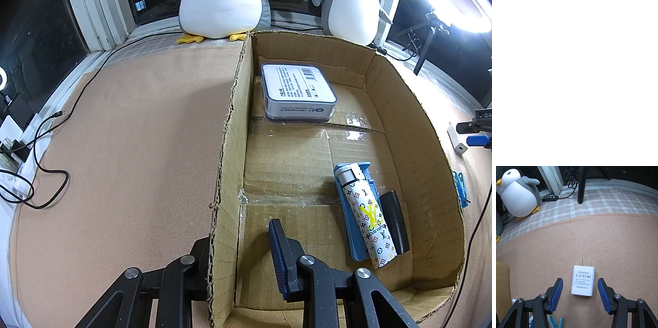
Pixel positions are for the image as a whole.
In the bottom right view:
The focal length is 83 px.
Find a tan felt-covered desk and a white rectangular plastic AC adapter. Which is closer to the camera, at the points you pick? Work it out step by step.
Tan felt-covered desk: pixel (627, 252), depth ≈ 14.7 cm
White rectangular plastic AC adapter: pixel (583, 282), depth ≈ 12.4 cm
Compare the depths: 12.4 < 14.7
Answer: white rectangular plastic AC adapter
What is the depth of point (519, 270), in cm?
17.5
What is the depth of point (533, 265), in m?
0.171
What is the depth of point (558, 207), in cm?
21.1
